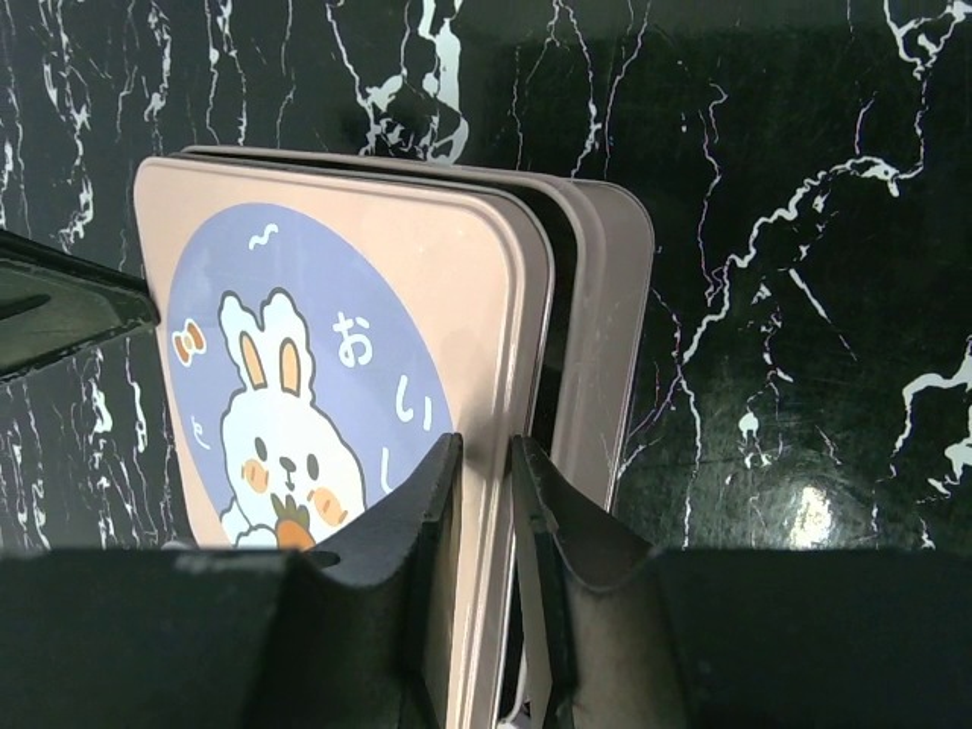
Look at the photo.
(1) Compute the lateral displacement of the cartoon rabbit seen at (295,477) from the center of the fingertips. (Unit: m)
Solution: 0.068 metres left
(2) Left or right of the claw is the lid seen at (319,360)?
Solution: left
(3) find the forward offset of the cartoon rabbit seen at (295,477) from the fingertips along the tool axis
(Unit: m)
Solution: 0.025 metres
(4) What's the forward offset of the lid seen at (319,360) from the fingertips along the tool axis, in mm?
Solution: 41 millimetres
